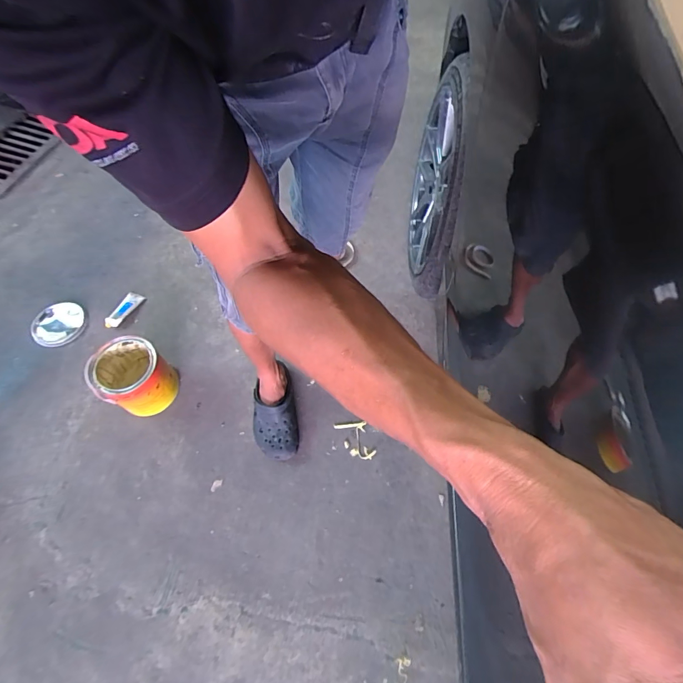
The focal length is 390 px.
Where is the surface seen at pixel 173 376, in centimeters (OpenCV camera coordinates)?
(-44.9, 9.4, 103.4)

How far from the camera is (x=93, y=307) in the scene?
1.245 meters

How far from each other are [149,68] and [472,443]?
240mm

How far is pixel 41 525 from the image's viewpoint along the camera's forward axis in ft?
2.982

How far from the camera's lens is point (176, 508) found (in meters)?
0.934

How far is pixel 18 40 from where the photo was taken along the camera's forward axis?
17.0 centimetres

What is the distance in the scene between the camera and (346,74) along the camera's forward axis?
1.745 ft

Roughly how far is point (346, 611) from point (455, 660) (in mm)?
239

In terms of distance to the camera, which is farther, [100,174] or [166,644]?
[100,174]

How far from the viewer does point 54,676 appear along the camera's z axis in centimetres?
78.0

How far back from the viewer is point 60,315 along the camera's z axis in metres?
1.269

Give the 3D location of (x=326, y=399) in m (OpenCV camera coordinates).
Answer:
(-0.042, 0.158, 1.057)

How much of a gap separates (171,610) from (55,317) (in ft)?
3.104

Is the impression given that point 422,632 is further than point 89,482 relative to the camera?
No

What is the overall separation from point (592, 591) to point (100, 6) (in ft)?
1.011

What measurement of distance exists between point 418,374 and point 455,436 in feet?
0.138

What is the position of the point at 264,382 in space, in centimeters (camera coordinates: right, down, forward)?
(-19.3, 10.4, 97.0)

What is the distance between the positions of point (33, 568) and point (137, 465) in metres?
0.285

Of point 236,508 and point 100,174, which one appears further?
point 100,174

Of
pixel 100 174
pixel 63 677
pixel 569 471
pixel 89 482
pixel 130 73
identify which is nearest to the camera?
pixel 569 471

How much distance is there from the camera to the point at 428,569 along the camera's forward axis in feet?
2.893

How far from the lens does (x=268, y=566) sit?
2.873 ft

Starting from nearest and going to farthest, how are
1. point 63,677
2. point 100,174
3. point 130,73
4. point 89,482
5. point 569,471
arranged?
point 569,471 < point 130,73 < point 63,677 < point 89,482 < point 100,174
